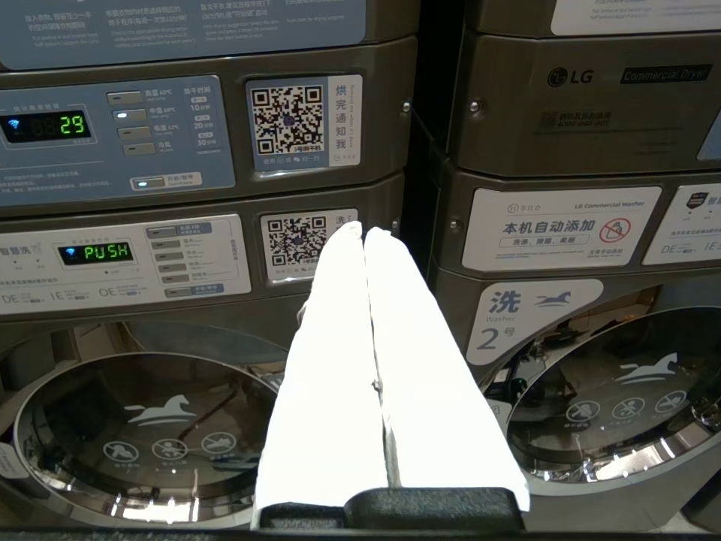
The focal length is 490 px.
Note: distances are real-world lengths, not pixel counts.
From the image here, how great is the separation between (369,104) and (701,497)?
4.178 feet

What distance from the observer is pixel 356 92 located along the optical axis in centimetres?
43.2

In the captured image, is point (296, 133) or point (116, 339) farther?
point (116, 339)

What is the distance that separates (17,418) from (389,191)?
0.61 metres

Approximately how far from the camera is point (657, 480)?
1.02m

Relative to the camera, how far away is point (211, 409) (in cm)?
70.1

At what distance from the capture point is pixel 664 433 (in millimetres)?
926

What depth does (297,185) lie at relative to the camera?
476mm

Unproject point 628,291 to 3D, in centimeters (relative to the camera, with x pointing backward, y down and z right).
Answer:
(-63.4, 2.6, 32.8)

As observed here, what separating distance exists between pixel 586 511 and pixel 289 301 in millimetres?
872

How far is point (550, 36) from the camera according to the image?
1.391ft

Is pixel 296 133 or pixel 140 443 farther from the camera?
pixel 140 443

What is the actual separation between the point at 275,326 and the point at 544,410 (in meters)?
0.48

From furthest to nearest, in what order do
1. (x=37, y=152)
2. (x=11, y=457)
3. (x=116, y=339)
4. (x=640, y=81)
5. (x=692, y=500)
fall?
1. (x=692, y=500)
2. (x=11, y=457)
3. (x=116, y=339)
4. (x=640, y=81)
5. (x=37, y=152)

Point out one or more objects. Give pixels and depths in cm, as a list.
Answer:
- stacked control panels (46, 143): 39.9 cm

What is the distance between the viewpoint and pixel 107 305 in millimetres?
522

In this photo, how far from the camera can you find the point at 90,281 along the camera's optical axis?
0.50m

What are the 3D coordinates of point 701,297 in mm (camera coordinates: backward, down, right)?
(-678, 36, 440)
